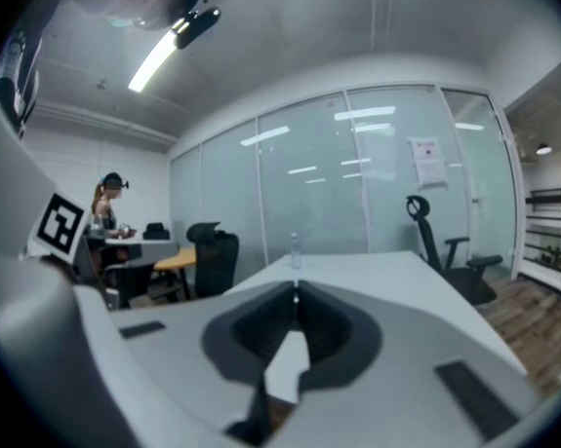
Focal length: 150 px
Q: I want the one farther from the camera, the spot at pixel column 428, row 204 or the spot at pixel column 370, row 86.
A: The spot at pixel column 370, row 86.
Q: How far away from the viewer does the spot at pixel column 407, row 240 sit?
A: Approx. 103.5cm.
Q: The spot at pixel column 246, row 205 and the spot at pixel column 394, row 200: which of them is farther from the lens?
A: The spot at pixel column 246, row 205.
Q: Which is at less depth: the spot at pixel column 348, row 141 or the spot at pixel column 193, row 293?
A: The spot at pixel column 348, row 141.
